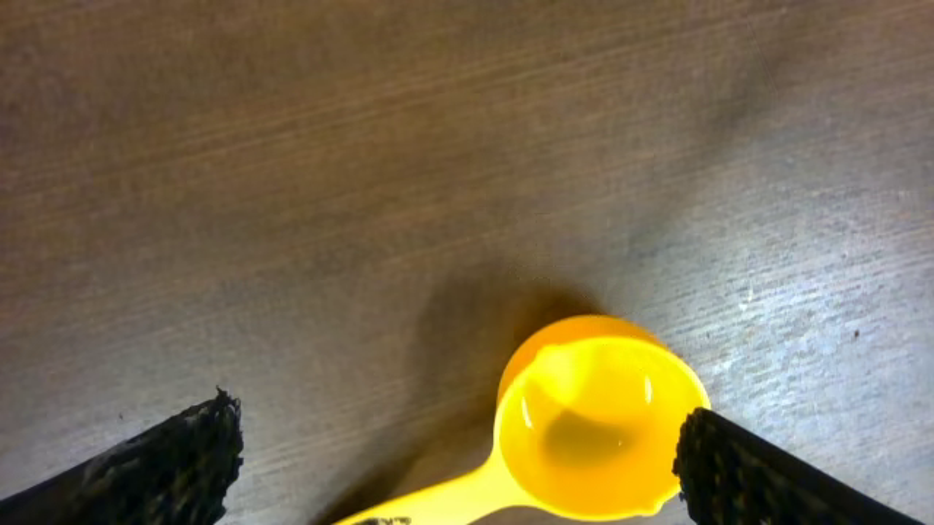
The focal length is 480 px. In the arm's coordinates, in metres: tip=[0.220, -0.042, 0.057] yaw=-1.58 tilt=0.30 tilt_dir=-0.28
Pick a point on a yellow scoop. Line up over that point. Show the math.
Yellow scoop: pixel (601, 394)
Going straight down, the gripper lands at: (448, 327)
Offset right in the picture ≈ 0.055 m
Offset up in the picture ≈ -0.025 m
Picture right, in the arm's axes = (cos(yaw), sin(yaw)) = (cos(-1.58), sin(-1.58)) = (-0.009, -1.000)
Picture up, in the arm's axes = (-sin(yaw), cos(yaw)) = (1.000, -0.009)
Move = offset right × picture right + offset up × picture up = 0.055 × (-0.009, -1.000) + (-0.025) × (1.000, -0.009) = (-0.025, -0.055) m
Target = tip + move = (0.220, -0.042) + (-0.025, -0.055) = (0.195, -0.097) m
Length of the move = √((-0.025)² + (-0.055)²) = 0.060 m
Lined up before moving (within 0.02 m)? 0.060 ≥ 0.02, so no
